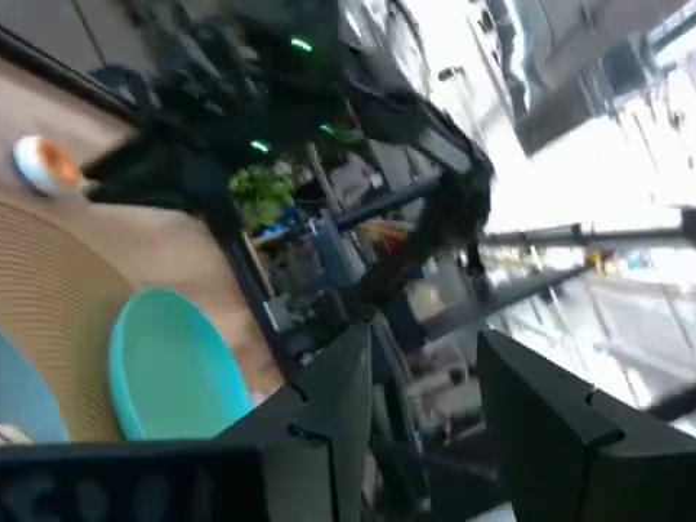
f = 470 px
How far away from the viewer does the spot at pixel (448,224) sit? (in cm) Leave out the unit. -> 64.0
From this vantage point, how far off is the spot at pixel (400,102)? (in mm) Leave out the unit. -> 405
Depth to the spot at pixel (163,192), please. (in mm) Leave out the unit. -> 360
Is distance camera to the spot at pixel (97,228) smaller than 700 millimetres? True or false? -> True
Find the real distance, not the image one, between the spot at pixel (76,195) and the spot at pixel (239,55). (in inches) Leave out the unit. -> 9.1
